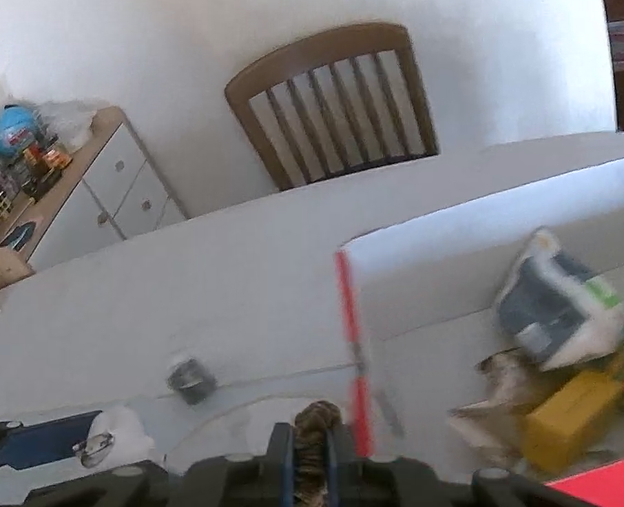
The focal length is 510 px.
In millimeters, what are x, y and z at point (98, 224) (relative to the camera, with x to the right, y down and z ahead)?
(-492, -77, 1112)

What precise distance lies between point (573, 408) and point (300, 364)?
252 mm

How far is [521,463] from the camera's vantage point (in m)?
0.28

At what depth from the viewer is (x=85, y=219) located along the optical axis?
1.07 m

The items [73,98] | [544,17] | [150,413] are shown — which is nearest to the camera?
[150,413]

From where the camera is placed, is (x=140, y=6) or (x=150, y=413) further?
(x=140, y=6)

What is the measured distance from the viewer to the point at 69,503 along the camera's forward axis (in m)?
0.07

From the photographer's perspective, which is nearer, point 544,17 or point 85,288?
point 85,288

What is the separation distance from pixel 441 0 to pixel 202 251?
873 millimetres

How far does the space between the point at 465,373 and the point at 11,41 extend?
1.42 m

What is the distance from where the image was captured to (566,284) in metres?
0.31

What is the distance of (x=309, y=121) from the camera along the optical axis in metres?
1.25

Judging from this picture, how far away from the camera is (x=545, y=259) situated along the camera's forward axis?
0.34 meters

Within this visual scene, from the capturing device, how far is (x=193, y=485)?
0.08 metres

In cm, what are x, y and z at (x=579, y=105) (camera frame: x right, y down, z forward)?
(72.3, -42.5, 122.6)

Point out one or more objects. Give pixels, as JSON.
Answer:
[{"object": "brown braided ring", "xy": [317, 425]}]

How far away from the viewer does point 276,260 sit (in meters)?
0.58

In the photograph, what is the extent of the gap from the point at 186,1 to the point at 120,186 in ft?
1.62
